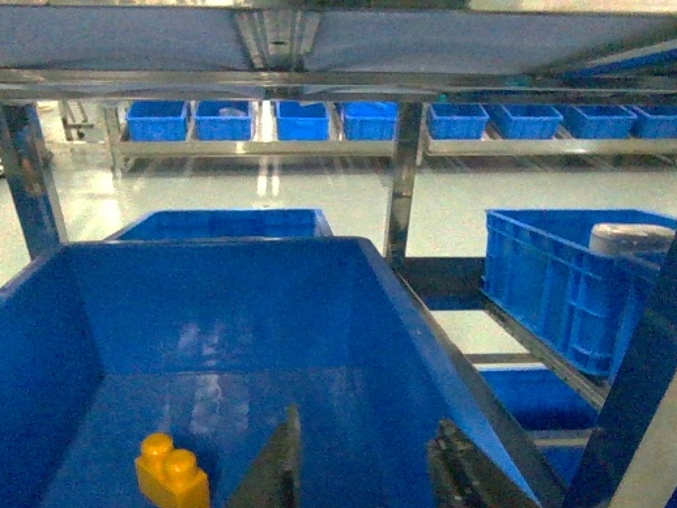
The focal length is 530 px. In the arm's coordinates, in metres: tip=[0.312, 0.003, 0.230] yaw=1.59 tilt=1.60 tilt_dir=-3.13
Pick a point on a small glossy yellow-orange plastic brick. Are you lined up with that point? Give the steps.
Small glossy yellow-orange plastic brick: at (171, 477)
Going straight down, the gripper lands: below the picture
Gap right in the picture: about -0.125 m
Gap up in the picture: about 0.235 m
Picture right, in the arm's axes = (cos(yaw), sin(yaw)) = (cos(1.59), sin(1.59)) = (-0.019, 1.000)
Picture up, in the arm's axes = (-sin(yaw), cos(yaw)) = (-1.000, -0.019)
Move = gap right * picture right + gap up * picture up = -0.125 * (-0.019, 1.000) + 0.235 * (-1.000, -0.019) = (-0.233, -0.129) m
New position = tip + move = (0.312, 0.003) + (-0.233, -0.129) = (0.079, -0.126) m
Distance to move = sqrt((-0.233)^2 + (-0.129)^2) = 0.266 m
Lined up (within 0.02 m)? 0.266 >= 0.02, so no
